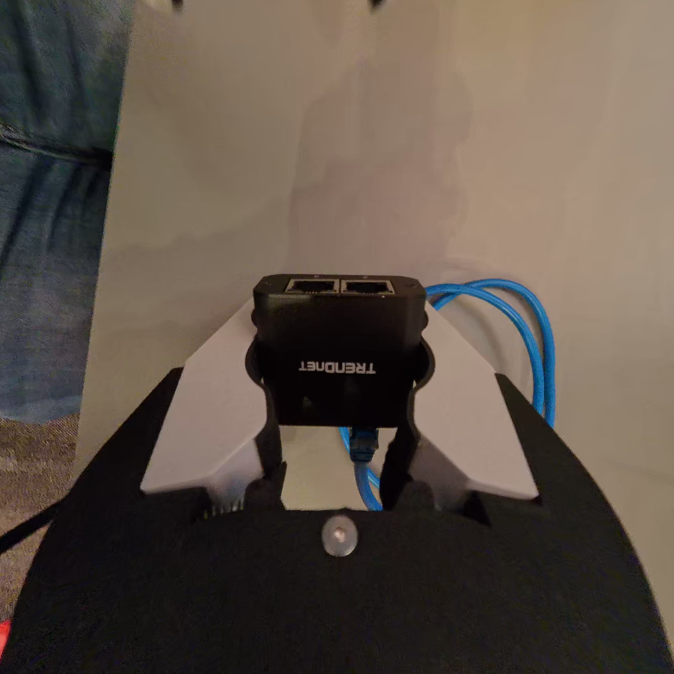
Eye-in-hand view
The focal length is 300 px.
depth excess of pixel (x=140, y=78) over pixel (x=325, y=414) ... 85 mm
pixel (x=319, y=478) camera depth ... 217 mm
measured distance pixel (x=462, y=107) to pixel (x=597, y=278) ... 154 mm
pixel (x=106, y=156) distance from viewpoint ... 258 mm
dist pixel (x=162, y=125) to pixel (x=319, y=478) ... 261 mm
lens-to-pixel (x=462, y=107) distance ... 202 mm
